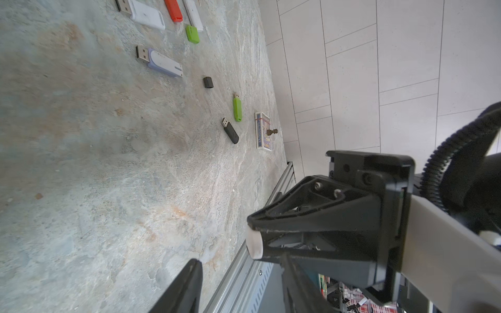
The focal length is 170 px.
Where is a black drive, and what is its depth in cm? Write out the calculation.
Position in the image: (230, 132)
Opposite edges: (222, 119), (237, 142)
Size in the image = √((237 − 222)² + (142 − 119)²) = 27 px
True size ≈ 5.0 cm
Depth = focal length × true size ÷ size in the image = 170 × 5.0 ÷ 27 = 31.5 cm
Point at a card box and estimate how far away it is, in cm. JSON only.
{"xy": [262, 131], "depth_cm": 42.8}
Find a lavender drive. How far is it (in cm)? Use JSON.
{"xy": [162, 62], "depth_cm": 20.0}
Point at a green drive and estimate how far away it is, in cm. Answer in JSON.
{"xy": [237, 108], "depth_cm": 35.0}
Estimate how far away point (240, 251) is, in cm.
32.6
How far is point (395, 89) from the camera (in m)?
0.52
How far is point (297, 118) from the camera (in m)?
0.65
